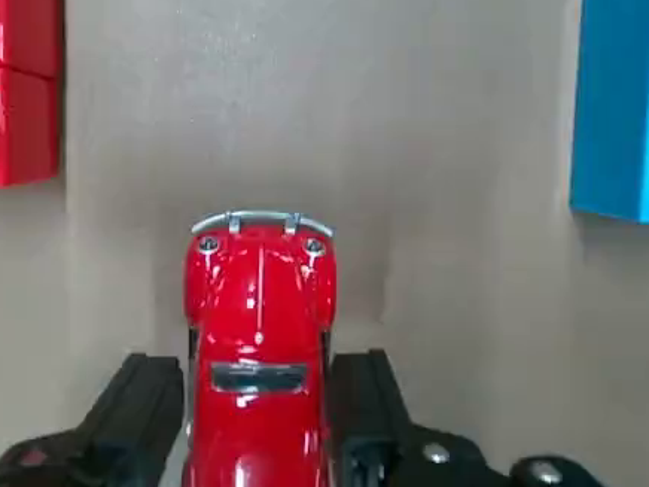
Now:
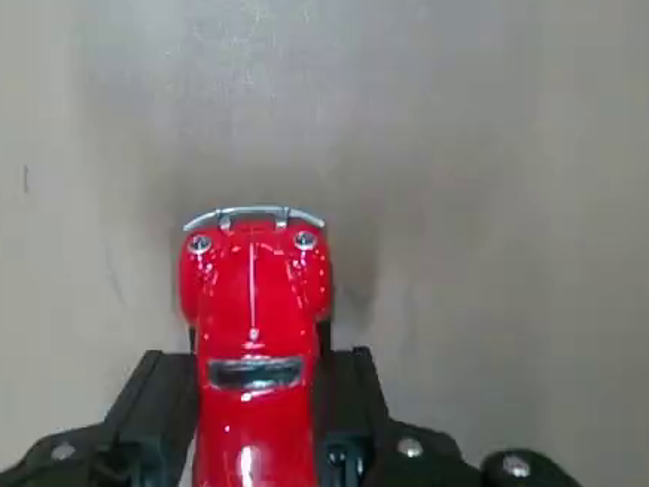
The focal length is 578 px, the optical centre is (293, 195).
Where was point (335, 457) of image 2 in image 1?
on the gripper
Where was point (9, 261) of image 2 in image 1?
out of view
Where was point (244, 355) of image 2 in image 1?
moved
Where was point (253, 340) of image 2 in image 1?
moved
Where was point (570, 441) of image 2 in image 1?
out of view
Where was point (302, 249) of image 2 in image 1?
moved
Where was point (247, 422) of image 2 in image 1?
moved
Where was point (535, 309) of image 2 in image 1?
out of view
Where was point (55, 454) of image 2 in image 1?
on the gripper
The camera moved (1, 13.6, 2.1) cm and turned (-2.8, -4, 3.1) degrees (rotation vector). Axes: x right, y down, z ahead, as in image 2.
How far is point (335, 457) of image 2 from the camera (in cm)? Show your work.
In image 1: it moves with the camera, so can't triangulate
Estimated depth ≈ 10.7 cm
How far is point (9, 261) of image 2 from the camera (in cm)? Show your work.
In image 1: out of view, so can't triangulate
Estimated depth ≈ 18.9 cm
